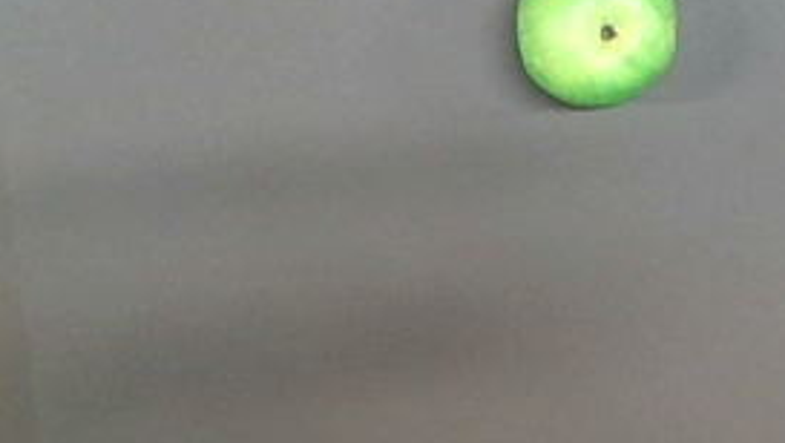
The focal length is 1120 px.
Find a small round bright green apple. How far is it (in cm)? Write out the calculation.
Pixel: (596, 21)
Endpoints: (519, 28), (677, 28)
Size in pixels = 677 − 519 = 158 px
Actual size ≈ 7.5 cm
Depth = focal length × actual size ÷ size in pixels = 1120 × 7.5 ÷ 158 = 53.2 cm
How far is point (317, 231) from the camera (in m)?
0.604
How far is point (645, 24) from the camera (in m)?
0.520
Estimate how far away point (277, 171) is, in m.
0.599
